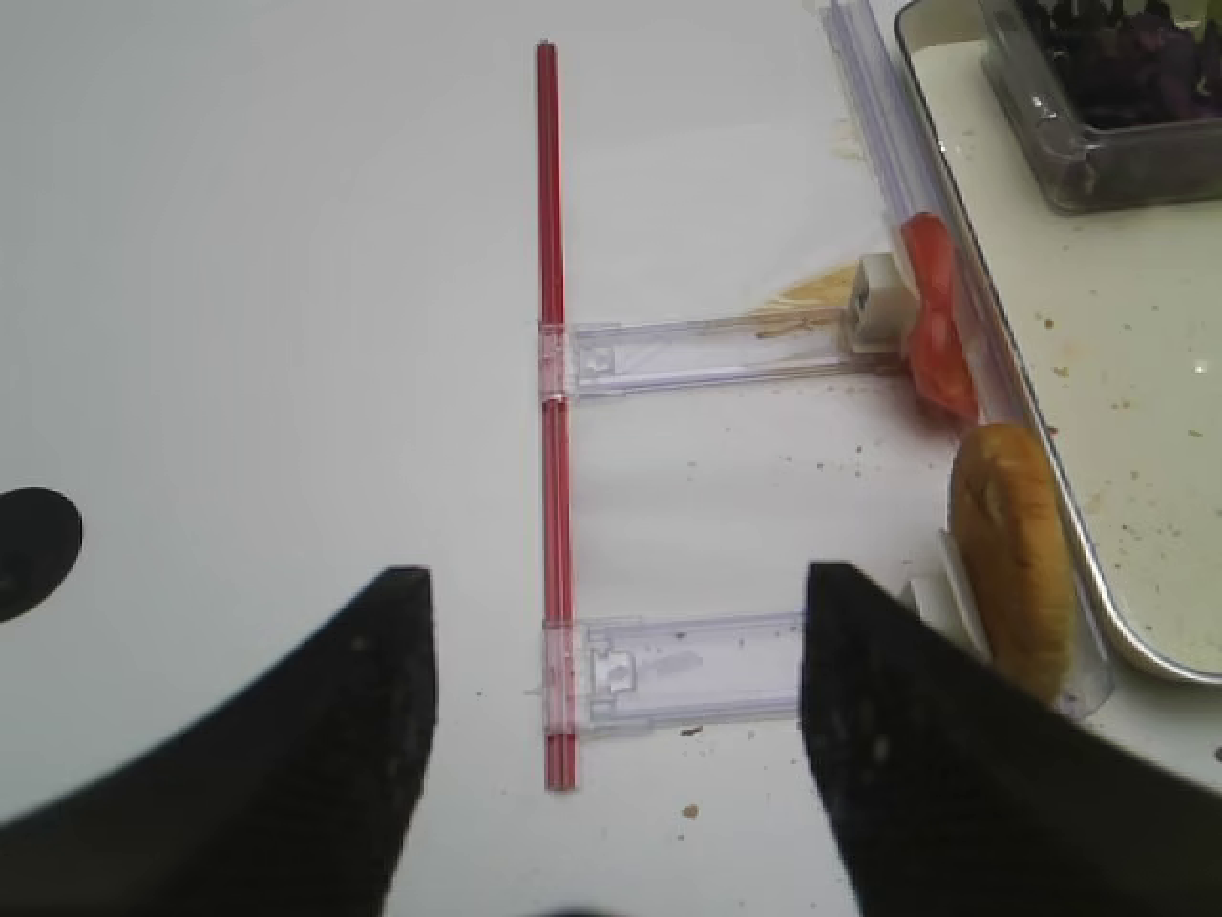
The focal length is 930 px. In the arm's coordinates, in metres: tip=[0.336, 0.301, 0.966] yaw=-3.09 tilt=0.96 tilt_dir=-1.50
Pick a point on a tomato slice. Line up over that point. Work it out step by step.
Tomato slice: at (936, 348)
Where the gripper would land: (636, 874)
Error right in the image ≈ 0.117 m
Error up in the image ≈ 0.168 m
Image right, in the arm's axes = (cos(yaw), sin(yaw)) = (cos(-3.09), sin(-3.09)) = (-0.999, -0.052)
Image up, in the arm's axes = (-sin(yaw), cos(yaw)) = (0.052, -0.999)
Move = error right * image right + error up * image up = 0.117 * (-0.999, -0.052) + 0.168 * (0.052, -0.999) = (-0.108, -0.174) m
New position = tip + move = (0.336, 0.301) + (-0.108, -0.174) = (0.228, 0.127) m
Distance to move = sqrt((-0.108)^2 + (-0.174)^2) = 0.205 m
Lined up to begin with (within 0.02 m)? 0.205 >= 0.02, so no
